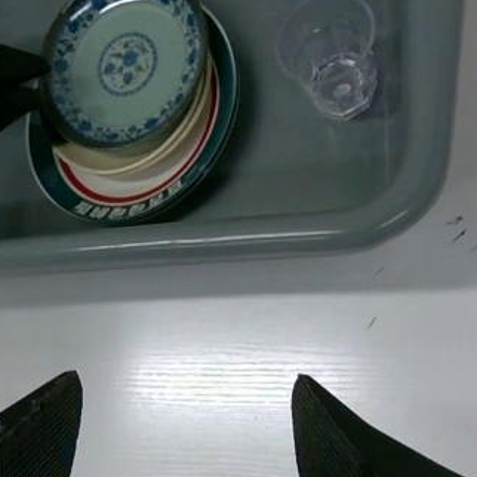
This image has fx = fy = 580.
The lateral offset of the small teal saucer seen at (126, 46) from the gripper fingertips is 6.4 cm left.
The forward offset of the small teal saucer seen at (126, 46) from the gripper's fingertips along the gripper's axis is 39.4 cm.
